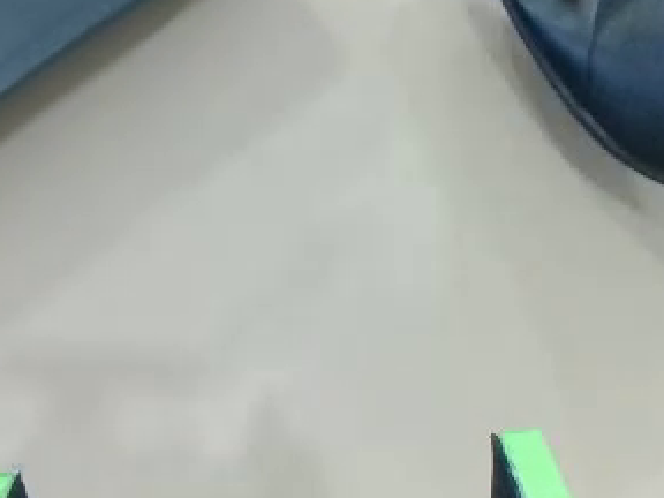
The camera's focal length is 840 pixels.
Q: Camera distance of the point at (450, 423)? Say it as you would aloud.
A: fifteen inches
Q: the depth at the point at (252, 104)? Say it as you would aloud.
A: fifteen inches
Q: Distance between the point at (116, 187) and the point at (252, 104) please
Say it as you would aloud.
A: three inches
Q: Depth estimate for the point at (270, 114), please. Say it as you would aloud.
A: fifteen inches
